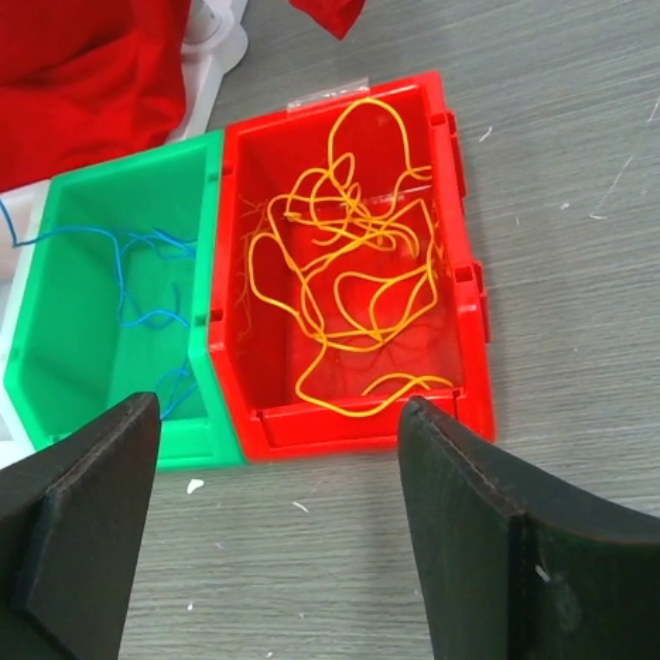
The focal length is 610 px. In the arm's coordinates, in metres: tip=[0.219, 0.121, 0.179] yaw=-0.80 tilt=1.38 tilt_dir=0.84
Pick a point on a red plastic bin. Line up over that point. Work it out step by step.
Red plastic bin: pixel (262, 352)
Spot straight below the gripper: (413, 532)
Offset right in the image ~ -0.060 m
Offset up in the image ~ 0.088 m
Image right, in the arm's axes = (cos(yaw), sin(yaw)) = (cos(-0.80), sin(-0.80)) = (0.697, -0.717)
Image up, in the arm's axes = (-sin(yaw), cos(yaw)) = (0.717, 0.697)
Move = offset right * image right + offset up * image up = -0.060 * (0.697, -0.717) + 0.088 * (0.717, 0.697) = (0.021, 0.104) m
Target = tip + move = (0.219, 0.121) + (0.021, 0.104) = (0.240, 0.225) m
Distance to move = sqrt(0.021**2 + 0.104**2) = 0.106 m
Lined up already (within 0.02 m)? 0.106 >= 0.02, so no
